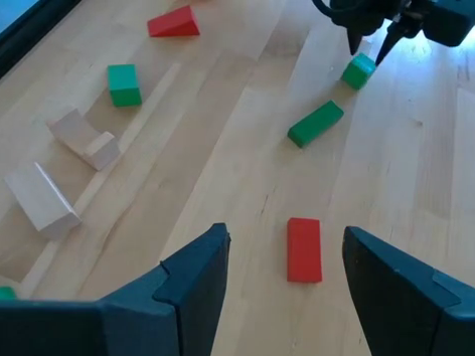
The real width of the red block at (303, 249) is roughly 3 centimetres.
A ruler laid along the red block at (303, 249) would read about 6 centimetres.
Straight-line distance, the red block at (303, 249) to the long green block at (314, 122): 16 centimetres.
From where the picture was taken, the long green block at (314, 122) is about 39 centimetres away.
